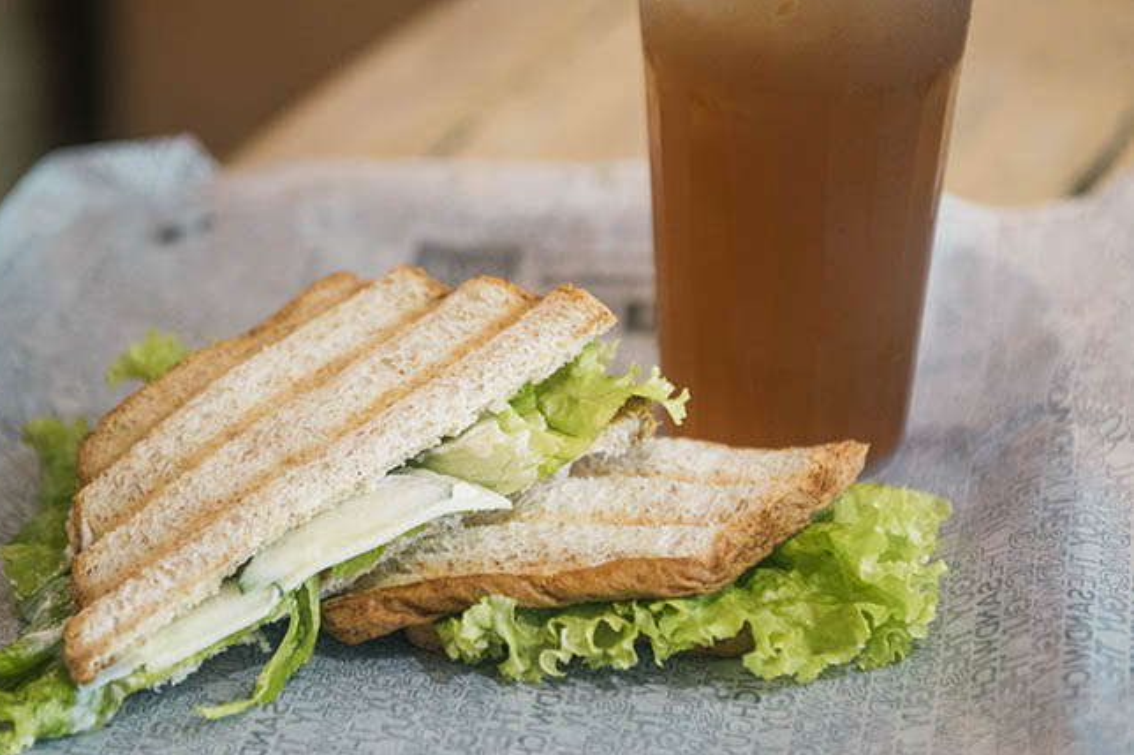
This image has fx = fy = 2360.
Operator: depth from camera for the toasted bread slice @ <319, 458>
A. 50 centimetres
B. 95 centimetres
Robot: A.
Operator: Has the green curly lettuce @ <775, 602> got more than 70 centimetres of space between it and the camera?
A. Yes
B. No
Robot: B.
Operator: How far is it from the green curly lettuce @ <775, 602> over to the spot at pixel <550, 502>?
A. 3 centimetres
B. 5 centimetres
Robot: B.
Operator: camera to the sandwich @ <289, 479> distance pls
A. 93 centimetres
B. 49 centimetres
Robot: B.
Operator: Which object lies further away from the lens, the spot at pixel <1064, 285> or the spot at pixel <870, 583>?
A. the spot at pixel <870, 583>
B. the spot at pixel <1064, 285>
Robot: B.
